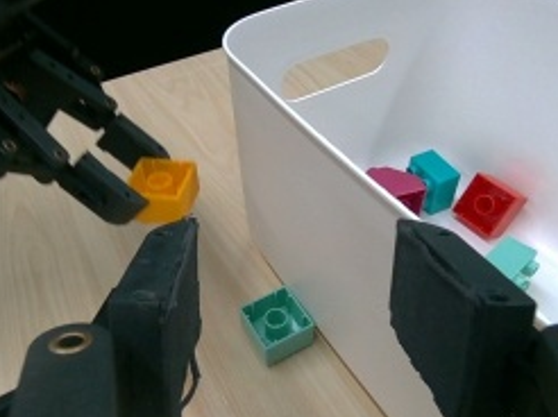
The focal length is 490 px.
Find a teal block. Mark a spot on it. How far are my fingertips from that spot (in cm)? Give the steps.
Where the fingertips would meet: at (291, 252), depth ≈ 11.2 cm
Teal block: at (280, 322), depth ≈ 28.5 cm
Ahead = object depth - fingertip depth = 28.5 - 11.2 = 17.3 cm
Right of the fingertips ≈ 0.7 cm
Down from the fingertips ≈ 5.1 cm
Distance = sqrt(ahead^2 + right^2 + down^2) = sqrt(17.3^2 + 0.7^2 + 5.1^2) = 18.0 cm
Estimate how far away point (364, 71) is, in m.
0.507
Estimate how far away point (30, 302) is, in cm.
31.9
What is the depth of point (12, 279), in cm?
33.4
